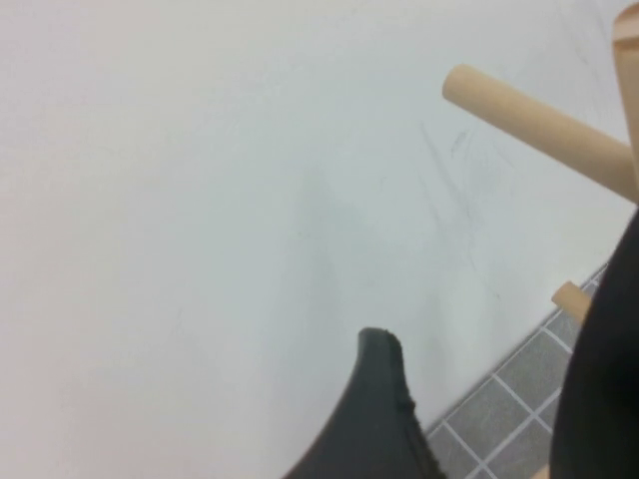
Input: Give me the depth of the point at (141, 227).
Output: 0.297 metres
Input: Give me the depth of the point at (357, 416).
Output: 0.087 metres
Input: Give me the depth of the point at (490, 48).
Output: 0.342 metres
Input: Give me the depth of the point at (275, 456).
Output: 0.401 metres
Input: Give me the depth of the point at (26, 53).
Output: 0.251 metres
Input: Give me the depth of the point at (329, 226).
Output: 0.343 metres
